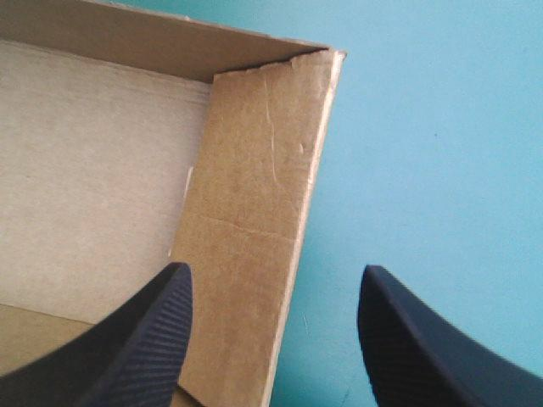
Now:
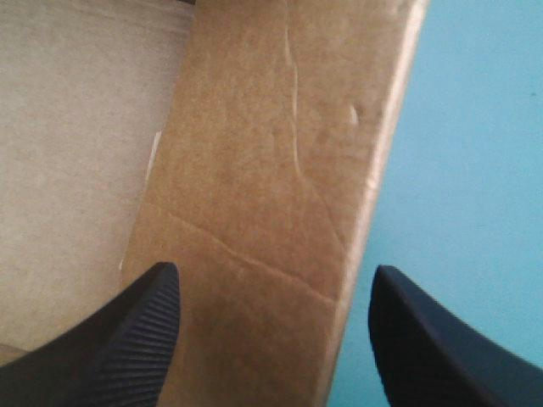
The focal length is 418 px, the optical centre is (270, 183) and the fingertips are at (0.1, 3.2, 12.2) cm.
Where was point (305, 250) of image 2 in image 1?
[279, 219]
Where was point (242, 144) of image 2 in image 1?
[244, 169]
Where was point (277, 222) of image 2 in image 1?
[264, 208]
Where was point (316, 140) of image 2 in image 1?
[284, 162]
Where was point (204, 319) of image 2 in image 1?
[226, 267]
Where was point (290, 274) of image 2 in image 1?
[272, 232]
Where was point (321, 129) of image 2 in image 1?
[286, 156]
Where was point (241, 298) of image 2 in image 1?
[247, 251]
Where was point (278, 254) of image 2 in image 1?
[266, 224]
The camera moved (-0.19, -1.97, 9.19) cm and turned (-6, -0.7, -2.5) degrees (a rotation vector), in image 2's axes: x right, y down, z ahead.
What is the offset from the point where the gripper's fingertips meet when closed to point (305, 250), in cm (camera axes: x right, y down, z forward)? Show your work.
Same point in image 1: (279, 219)
Lens distortion: small
Without the rotation = (279, 219) rotated by (6, 0.7, 2.5) degrees = (283, 176)
Parallax in y = 176 - 250 = -74 px
Pixels from centre = 176 - 183 = -7 px
Depth = (focal length * move down - pixels from centre * move ahead) / parallax = (418 * (-1.97) - (-7) * 9.19) / (-74) = (-823.46 - (-64.33)) / (-74) = -759.13 / (-74) = 10.3 cm
Right of the camera = (x - centre x) * depth / focal length = (305 - 270) * 10.3 / 418 = 0.9 cm
Down from the camera = (y - centre y) * depth / focal length = (250 - 183) * 10.3 / 418 = 1.7 cm
Offset = (right, down, depth) - fingertips = (0.9, 1.7, 10.3) - (0.1, 3.2, 12.2) = (0.8, -1.5, -1.9) cm
Between the fingers? no
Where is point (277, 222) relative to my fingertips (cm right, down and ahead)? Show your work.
Same point in image 1: (264, 208)
Lens distortion: small
Without the rotation = (264, 208) rotated by (6, 0.7, 2.5) degrees = (269, 164)
Parallax in y = 164 - 222 = -58 px
Pixels from centre = 164 - 183 = -19 px
Depth = (focal length * move down - pixels from centre * move ahead) / parallax = (418 * (-1.97) - (-19) * 9.19) / (-58) = (-823.46 - (-174.61)) / (-58) = -648.85 / (-58) = 11.2 cm
Right of the camera = (x - centre x) * depth / focal length = (277 - 270) * 11.2 / 418 = 0.2 cm
Down from the camera = (y - centre y) * depth / focal length = (222 - 183) * 11.2 / 418 = 1.0 cm
Offset = (right, down, depth) - fingertips = (0.2, 1.0, 11.2) - (0.1, 3.2, 12.2) = (0.1, -2.2, -1.0) cm
Between the fingers? no
